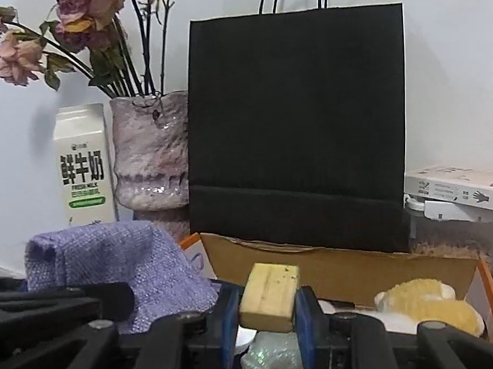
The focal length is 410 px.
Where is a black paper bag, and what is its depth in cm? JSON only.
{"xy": [297, 100], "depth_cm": 42.3}
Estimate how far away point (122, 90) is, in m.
0.506
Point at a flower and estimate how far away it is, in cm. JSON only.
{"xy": [16, 61], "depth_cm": 40.9}
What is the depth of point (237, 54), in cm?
43.8
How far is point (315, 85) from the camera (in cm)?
41.2
